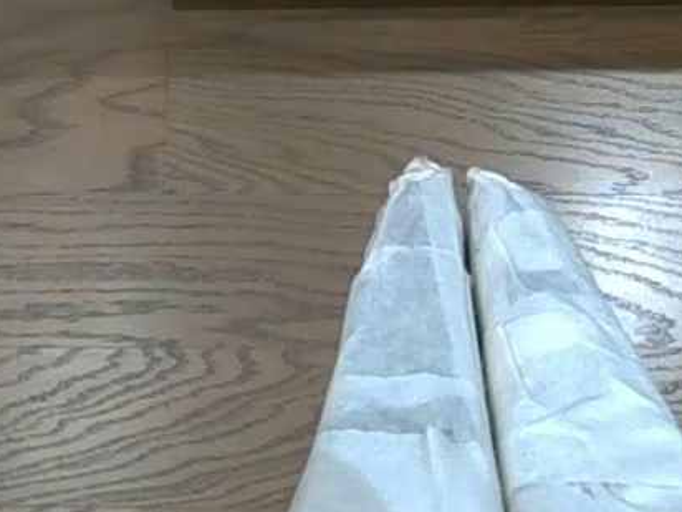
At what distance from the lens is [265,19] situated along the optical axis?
0.938m

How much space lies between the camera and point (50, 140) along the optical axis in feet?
3.041

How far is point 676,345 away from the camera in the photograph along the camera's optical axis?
2.882ft

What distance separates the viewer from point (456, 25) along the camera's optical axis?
0.930 m

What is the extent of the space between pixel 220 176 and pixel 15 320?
0.208 m

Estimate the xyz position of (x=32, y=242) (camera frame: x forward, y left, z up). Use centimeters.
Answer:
(91.3, 25.9, 1.1)

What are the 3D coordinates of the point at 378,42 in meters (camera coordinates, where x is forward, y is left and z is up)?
(0.931, -0.032, 0.183)

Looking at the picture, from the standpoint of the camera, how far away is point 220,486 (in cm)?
87.5

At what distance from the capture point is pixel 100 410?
888 millimetres

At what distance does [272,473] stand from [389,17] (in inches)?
15.64

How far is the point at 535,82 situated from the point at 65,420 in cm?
48.3

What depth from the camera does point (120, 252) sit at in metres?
0.909

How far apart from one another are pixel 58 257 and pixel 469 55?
0.387m

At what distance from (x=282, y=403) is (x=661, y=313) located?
1.048ft

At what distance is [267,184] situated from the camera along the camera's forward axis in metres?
0.914

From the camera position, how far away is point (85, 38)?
37.05 inches

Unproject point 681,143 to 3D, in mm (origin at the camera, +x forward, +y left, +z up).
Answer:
(906, -286, 94)
